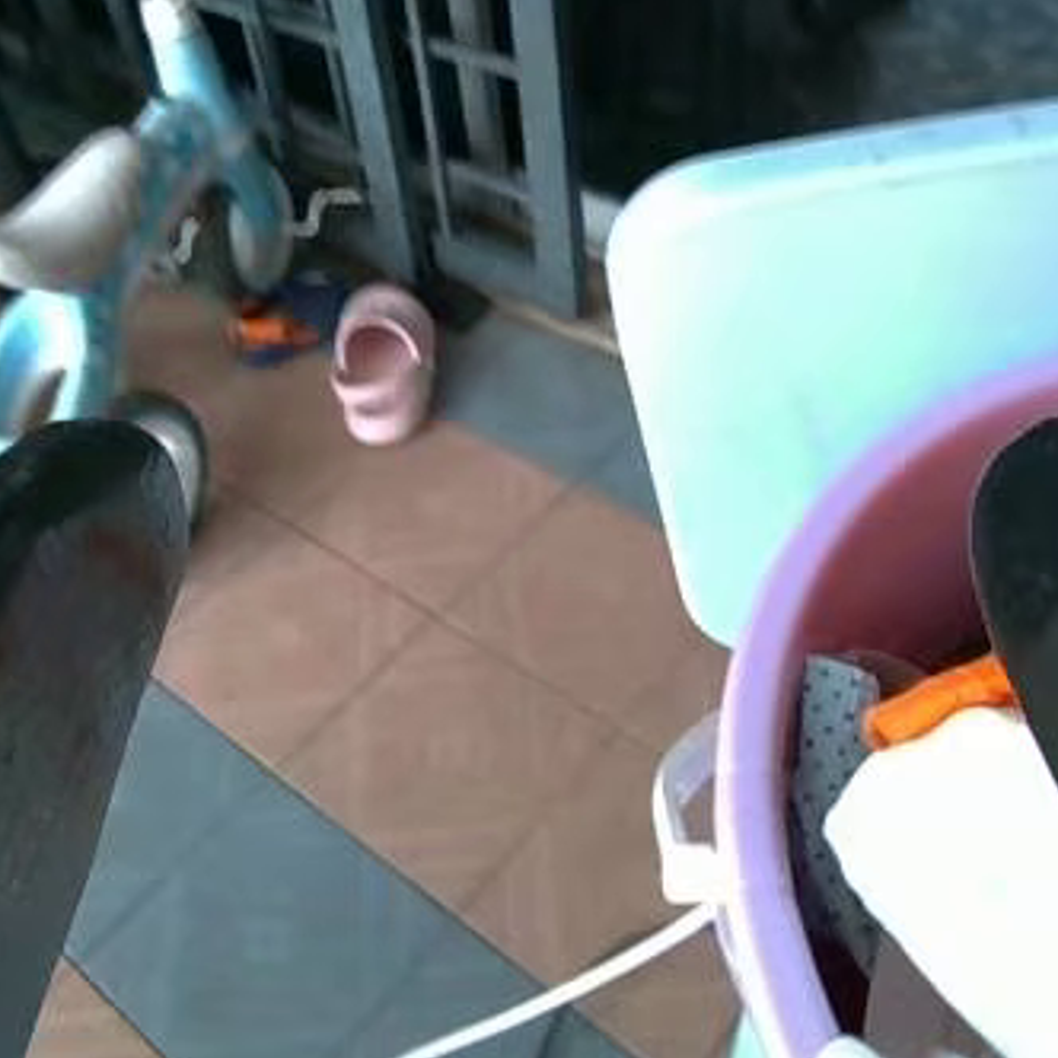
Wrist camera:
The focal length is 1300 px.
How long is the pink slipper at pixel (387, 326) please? About 6.3 inches.
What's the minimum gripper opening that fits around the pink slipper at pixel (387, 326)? 3.7 inches or so.
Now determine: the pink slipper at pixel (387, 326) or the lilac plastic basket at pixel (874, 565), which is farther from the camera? the pink slipper
